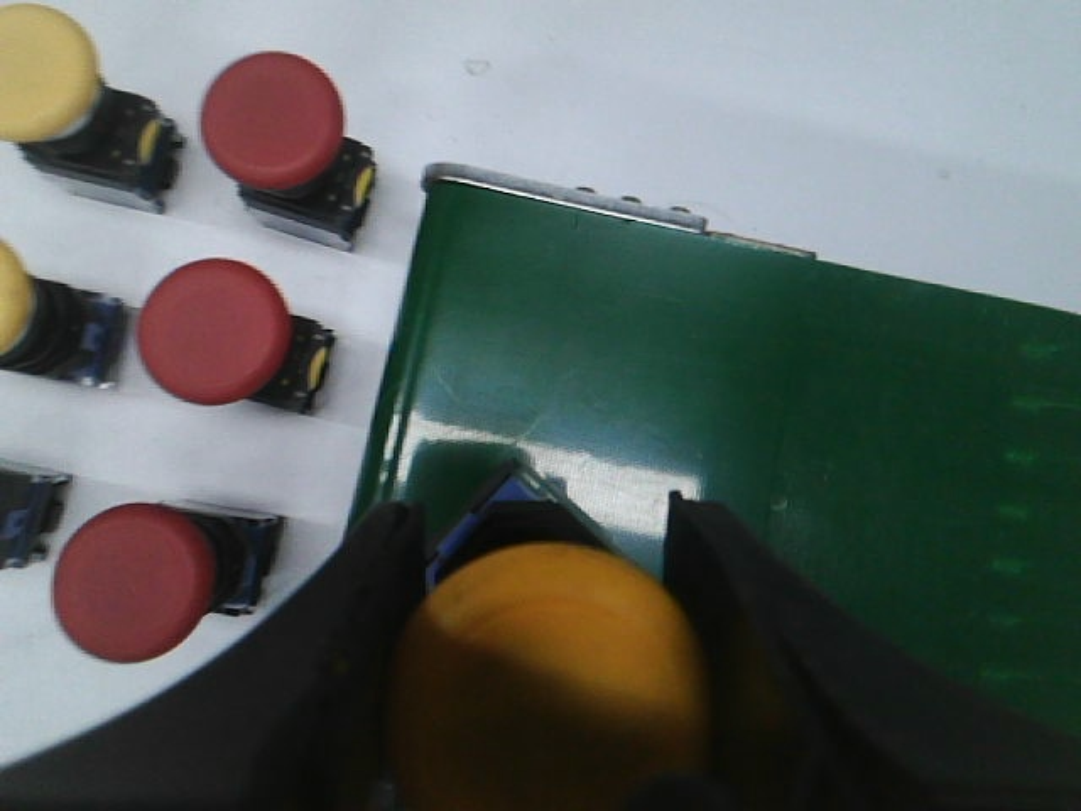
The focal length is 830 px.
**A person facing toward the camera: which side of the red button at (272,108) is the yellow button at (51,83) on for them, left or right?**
right

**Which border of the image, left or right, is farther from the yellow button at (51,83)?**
right

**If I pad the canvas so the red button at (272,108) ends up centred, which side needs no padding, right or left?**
right

